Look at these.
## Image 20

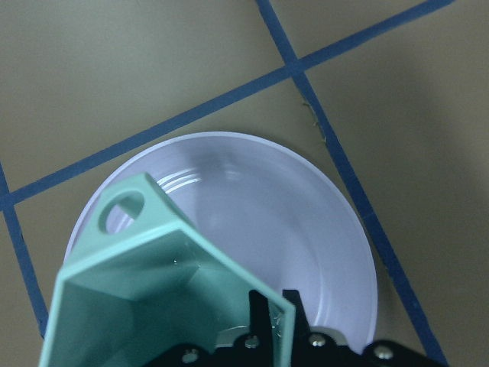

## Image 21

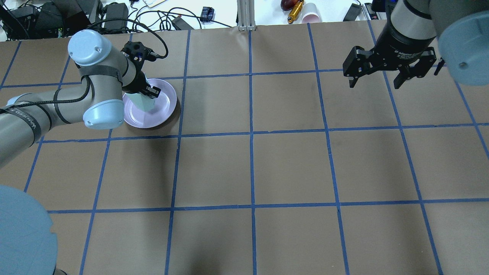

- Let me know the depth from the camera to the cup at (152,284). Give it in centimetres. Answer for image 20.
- About 17.2 cm
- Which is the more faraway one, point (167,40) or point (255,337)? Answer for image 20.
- Point (167,40)
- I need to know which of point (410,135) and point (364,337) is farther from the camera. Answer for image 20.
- Point (410,135)
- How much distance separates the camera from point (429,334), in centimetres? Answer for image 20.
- About 22.6 cm
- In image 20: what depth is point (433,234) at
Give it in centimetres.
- About 23.4 cm
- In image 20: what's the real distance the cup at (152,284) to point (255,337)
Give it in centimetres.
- About 7.4 cm
